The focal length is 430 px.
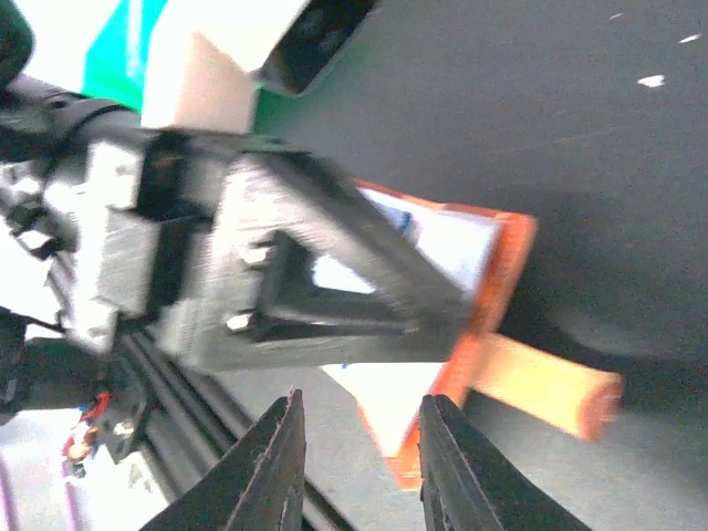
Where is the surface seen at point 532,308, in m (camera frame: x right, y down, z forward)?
(0.075, 0.017, 0.176)

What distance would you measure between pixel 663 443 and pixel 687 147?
10.3cm

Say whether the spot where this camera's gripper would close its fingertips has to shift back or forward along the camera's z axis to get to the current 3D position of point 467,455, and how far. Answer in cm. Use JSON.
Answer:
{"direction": "back", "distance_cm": 3.1}

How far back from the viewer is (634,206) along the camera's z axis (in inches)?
6.32

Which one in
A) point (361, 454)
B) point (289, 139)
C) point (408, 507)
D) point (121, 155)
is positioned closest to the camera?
point (121, 155)

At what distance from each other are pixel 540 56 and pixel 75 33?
2.001 ft

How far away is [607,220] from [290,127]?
22.2 centimetres

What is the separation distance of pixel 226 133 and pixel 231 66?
0.019 metres

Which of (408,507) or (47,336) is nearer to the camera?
(408,507)

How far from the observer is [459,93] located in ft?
0.734

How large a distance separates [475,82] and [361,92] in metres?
0.080

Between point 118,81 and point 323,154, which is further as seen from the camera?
point 118,81

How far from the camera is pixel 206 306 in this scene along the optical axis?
12.4 cm

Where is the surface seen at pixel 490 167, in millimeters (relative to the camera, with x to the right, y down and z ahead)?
(66, -47, 203)

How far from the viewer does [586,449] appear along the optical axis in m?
0.154

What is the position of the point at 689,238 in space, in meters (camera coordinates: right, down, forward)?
(0.117, -0.010, 0.147)

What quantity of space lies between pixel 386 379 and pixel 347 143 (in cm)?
15.9

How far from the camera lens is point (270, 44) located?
0.383ft

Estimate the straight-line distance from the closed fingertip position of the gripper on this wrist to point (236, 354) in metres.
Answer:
0.051

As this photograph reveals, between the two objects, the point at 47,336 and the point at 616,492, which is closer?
the point at 616,492

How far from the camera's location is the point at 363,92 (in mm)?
272

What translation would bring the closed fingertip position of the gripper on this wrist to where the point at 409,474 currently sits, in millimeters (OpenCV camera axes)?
(19, 40, 57)

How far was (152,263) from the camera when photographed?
114 mm

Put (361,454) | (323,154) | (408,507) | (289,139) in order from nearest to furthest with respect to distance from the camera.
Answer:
(408,507)
(361,454)
(323,154)
(289,139)

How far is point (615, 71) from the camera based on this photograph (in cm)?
17.5

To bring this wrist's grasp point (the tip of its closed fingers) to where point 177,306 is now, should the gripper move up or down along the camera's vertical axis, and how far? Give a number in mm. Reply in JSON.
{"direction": "up", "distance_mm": 21}

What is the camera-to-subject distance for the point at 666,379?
0.470 feet
